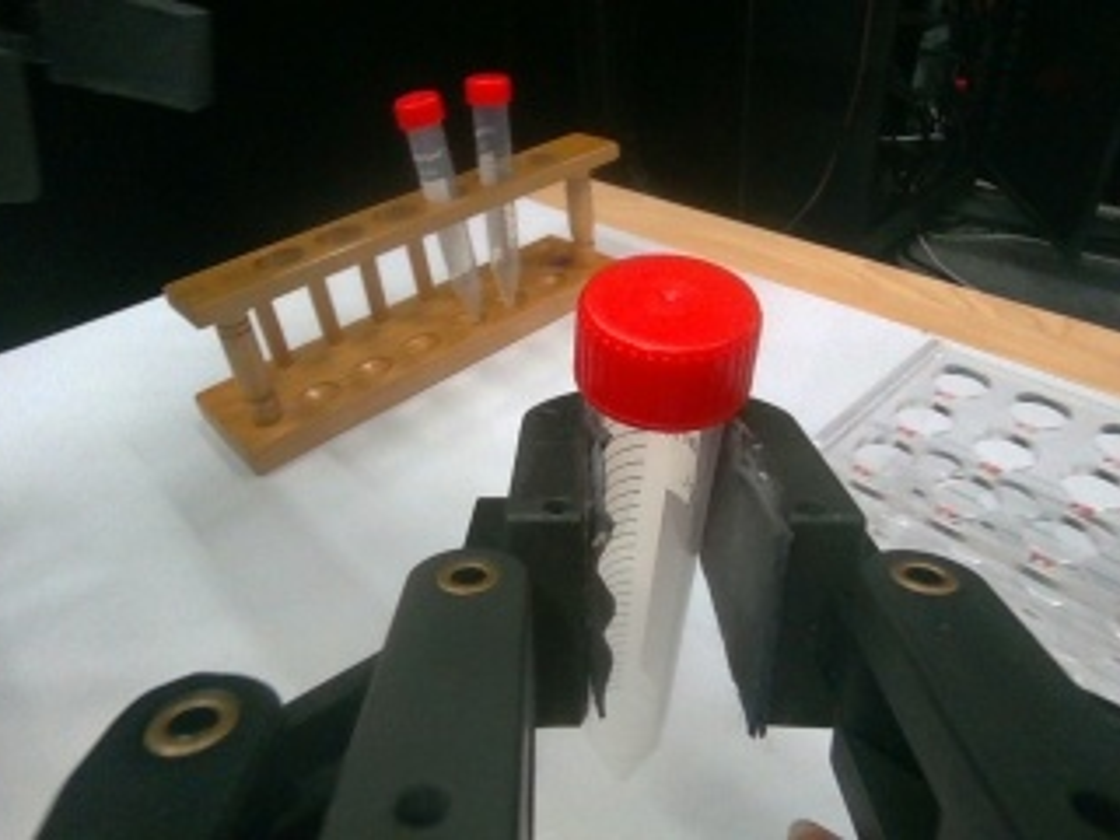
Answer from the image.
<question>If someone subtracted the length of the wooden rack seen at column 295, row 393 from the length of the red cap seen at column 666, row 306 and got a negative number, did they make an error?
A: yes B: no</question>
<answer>B</answer>
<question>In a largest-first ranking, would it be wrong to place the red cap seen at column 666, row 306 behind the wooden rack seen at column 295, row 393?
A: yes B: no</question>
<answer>B</answer>
